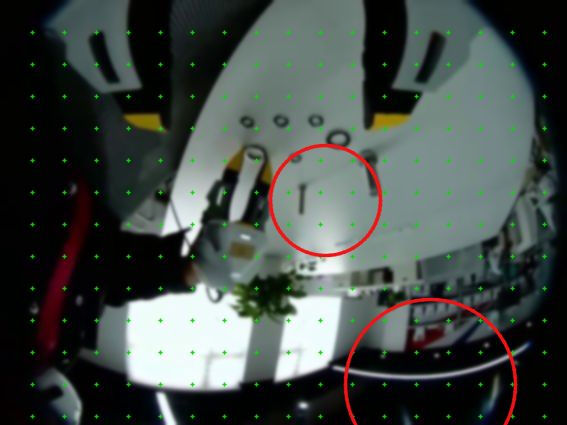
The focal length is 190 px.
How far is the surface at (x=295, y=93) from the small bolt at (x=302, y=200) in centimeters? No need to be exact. Roughly 19 cm in a straight line.
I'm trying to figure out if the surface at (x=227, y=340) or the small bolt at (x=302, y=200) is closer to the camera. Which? The closer one is the small bolt at (x=302, y=200).
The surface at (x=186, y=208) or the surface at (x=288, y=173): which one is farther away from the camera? the surface at (x=186, y=208)
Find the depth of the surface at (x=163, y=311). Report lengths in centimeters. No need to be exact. 183 cm.
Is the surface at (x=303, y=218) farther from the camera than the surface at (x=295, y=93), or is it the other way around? That would be the surface at (x=303, y=218).
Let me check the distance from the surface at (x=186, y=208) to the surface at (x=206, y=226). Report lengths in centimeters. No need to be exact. They're about 38 cm apart.
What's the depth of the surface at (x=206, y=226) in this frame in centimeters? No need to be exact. Roughly 20 cm from the viewpoint.
